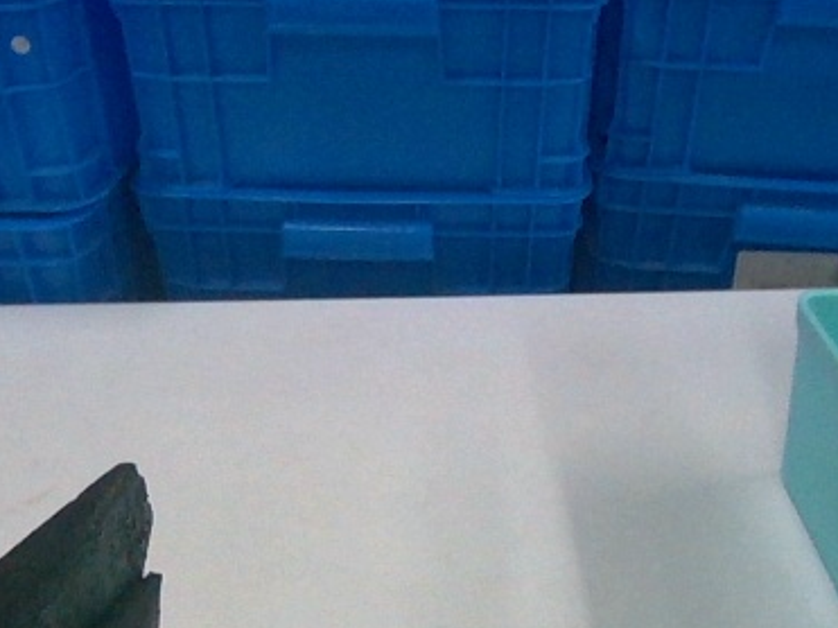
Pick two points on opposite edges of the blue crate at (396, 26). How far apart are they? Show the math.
Real size ≈ 29.1 cm
Endpoints: (122, 24), (594, 29)
Apparent size = √((594 − 122)² + (29 − 24)²) = 472 px
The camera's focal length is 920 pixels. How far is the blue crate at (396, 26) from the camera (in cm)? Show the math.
Depth = focal length × real size / apparent size = 920 × 29.1 / 472 = 56.7 cm
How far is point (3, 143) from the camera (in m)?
0.554
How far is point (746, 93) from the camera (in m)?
0.622
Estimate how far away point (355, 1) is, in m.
0.537
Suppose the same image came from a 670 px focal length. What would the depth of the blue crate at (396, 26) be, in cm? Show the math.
Depth = focal length × real size / apparent size = 670 × 29.1 / 472 = 41.3 cm
